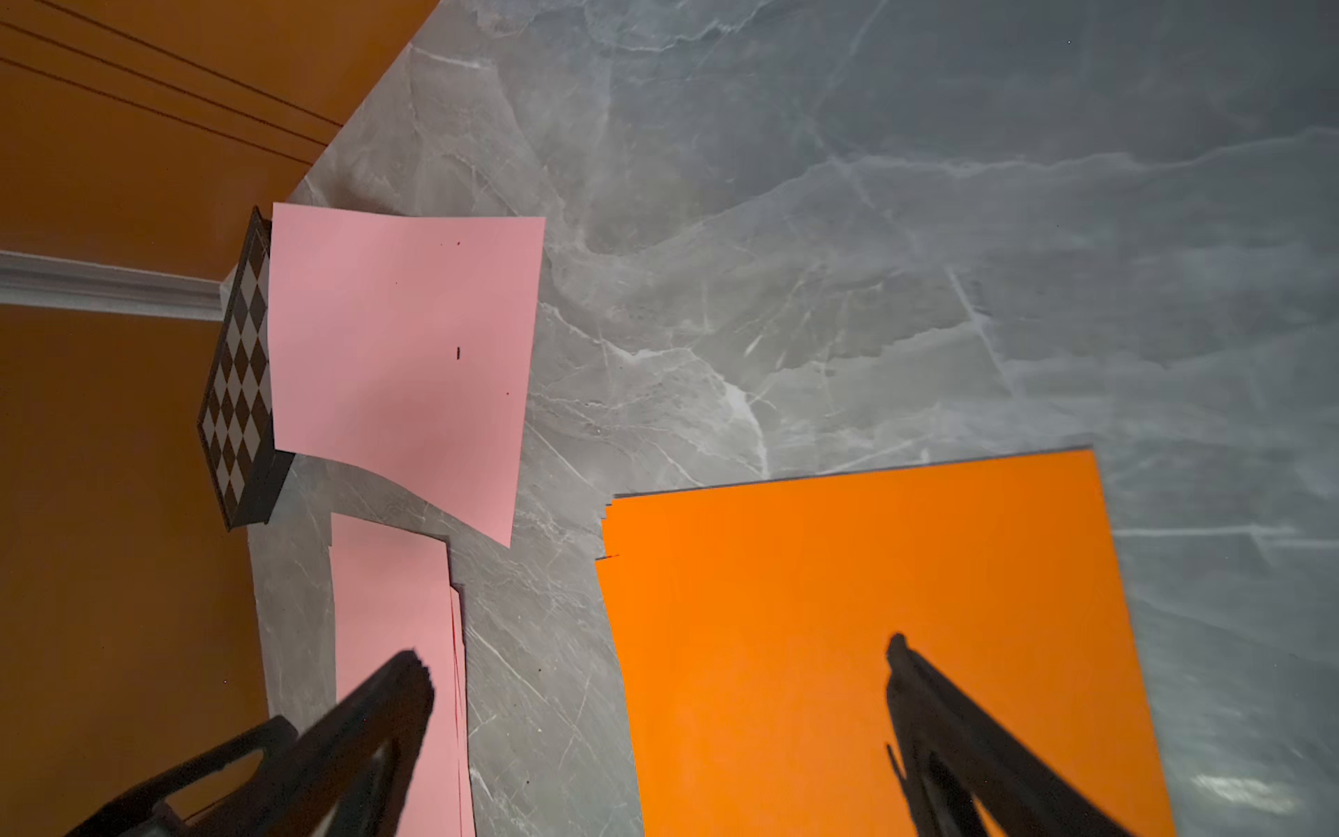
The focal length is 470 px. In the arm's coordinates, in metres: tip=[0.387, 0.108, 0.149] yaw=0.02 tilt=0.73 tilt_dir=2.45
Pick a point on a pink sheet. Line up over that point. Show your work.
Pink sheet: at (402, 300)
Where the gripper would land: (830, 528)
Offset right in the picture ≈ -0.351 m
Offset up in the picture ≈ 0.130 m
Picture right, in the arm's axes = (cos(yaw), sin(yaw)) = (cos(0.02), sin(0.02)) = (1.000, 0.020)
Picture up, in the arm's axes = (-sin(yaw), cos(yaw)) = (-0.020, 1.000)
Move = offset right × picture right + offset up × picture up = -0.351 × (1.000, 0.020) + 0.130 × (-0.020, 1.000) = (-0.354, 0.123) m
New position = tip + move = (0.387, 0.108) + (-0.354, 0.123) = (0.033, 0.231) m
Length of the move = √((-0.354)² + 0.123²) = 0.375 m
Lined up already (within 0.02 m)? 0.375 ≥ 0.02, so no
